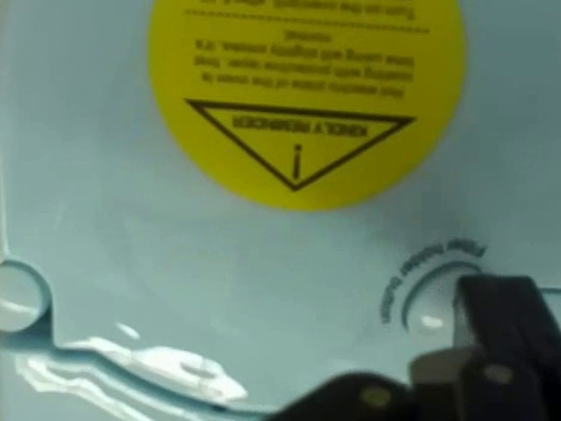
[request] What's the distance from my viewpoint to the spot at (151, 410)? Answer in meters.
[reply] 0.204m
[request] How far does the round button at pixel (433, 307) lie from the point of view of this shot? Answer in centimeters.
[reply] 19.2cm
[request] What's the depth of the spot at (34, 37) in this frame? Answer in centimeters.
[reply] 18.6cm
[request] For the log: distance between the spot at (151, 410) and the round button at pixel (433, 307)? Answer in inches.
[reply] 2.7in
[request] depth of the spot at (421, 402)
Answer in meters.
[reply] 0.128m
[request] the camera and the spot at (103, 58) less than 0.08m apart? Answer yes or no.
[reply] no
